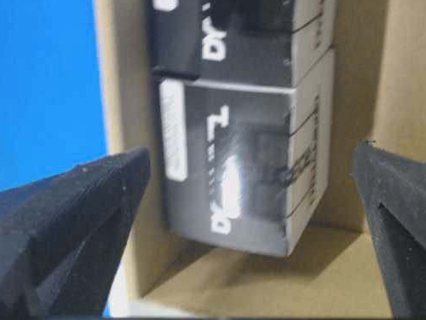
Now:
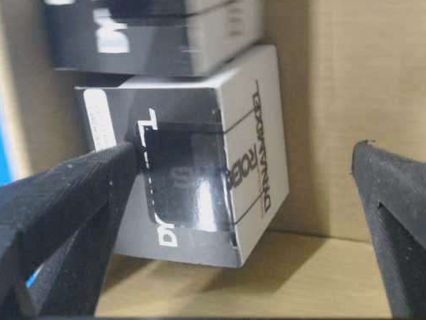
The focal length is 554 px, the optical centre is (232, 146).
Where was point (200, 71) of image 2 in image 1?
[293, 83]
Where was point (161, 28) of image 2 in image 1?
[261, 41]
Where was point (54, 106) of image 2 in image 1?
[147, 101]
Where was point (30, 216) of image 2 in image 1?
on the gripper
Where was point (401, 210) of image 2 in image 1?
on the gripper
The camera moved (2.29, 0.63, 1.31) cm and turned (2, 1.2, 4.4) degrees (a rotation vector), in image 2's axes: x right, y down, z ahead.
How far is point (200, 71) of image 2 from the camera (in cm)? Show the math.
Match in image 1: (293, 83)
Lens distortion: small
Corrected for the turn = (293, 83) rotated by (-2, -1.2, -4.4) degrees = (277, 99)
Disparity in x = 277 - 200 = 77 px
Pixels from centre = 277 - 232 = 45 px
Depth = (focal length * move right - pixels from centre * move ahead) / disparity = (554 * 2.29 - 45 * 1.31) / 77 = (1268.66 - 58.95) / 77 = 1209.71 / 77 = 15.7 cm
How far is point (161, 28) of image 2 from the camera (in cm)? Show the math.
Match in image 1: (261, 41)
Lens distortion: small
Corrected for the turn = (261, 41) rotated by (-2, -1.2, -4.4) degrees = (242, 60)
Disparity in x = 242 - 161 = 81 px
Pixels from centre = 242 - 232 = 10 px
Depth = (focal length * move right - pixels from centre * move ahead) / disparity = (554 * 2.29 - 10 * 1.31) / 81 = (1268.66 - 13.1) / 81 = 1255.56 / 81 = 15.5 cm
